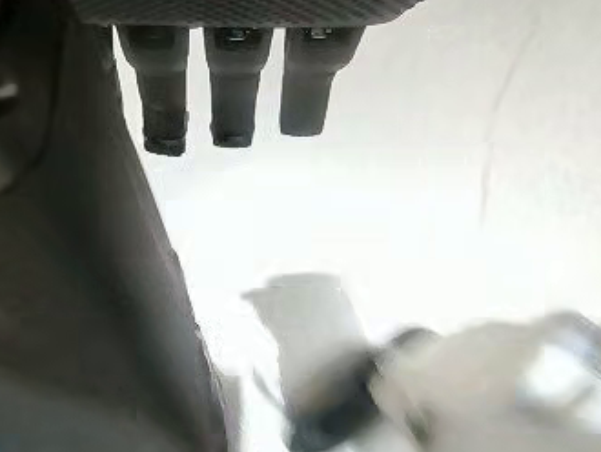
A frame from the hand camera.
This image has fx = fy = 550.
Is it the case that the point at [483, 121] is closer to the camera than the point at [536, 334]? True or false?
false
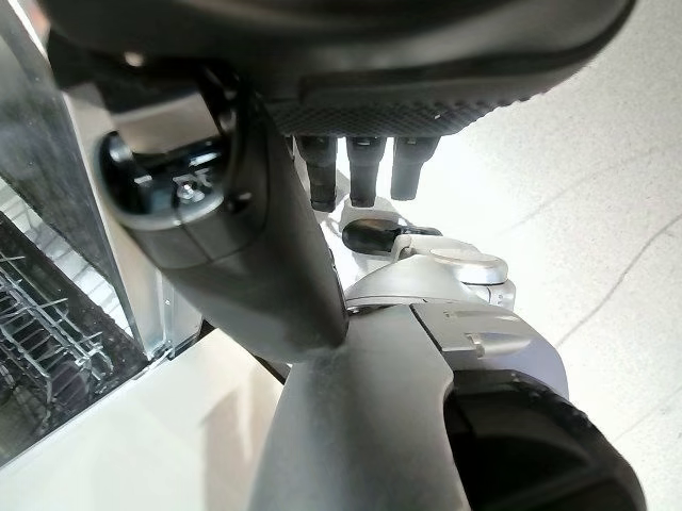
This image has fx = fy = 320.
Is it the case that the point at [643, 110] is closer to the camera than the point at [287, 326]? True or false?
false
